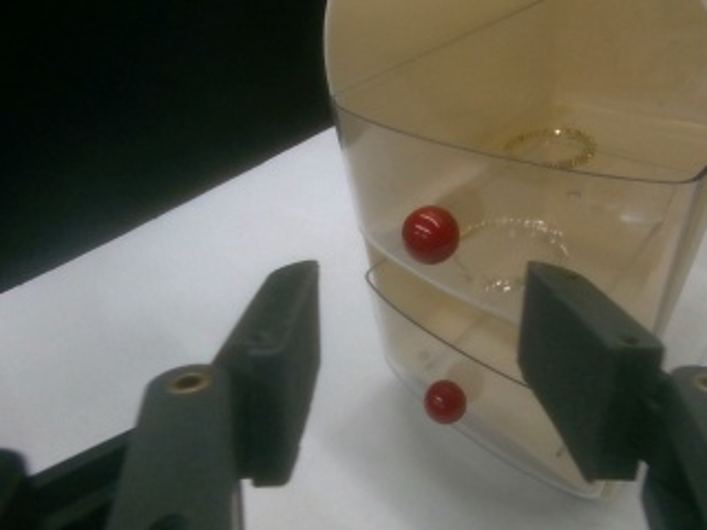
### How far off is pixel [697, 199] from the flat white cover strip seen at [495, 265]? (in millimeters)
can't see any flat white cover strip

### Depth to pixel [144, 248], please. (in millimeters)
435

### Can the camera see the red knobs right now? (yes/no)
yes

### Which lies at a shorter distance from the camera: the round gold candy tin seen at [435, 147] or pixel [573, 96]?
no round gold candy tin visible

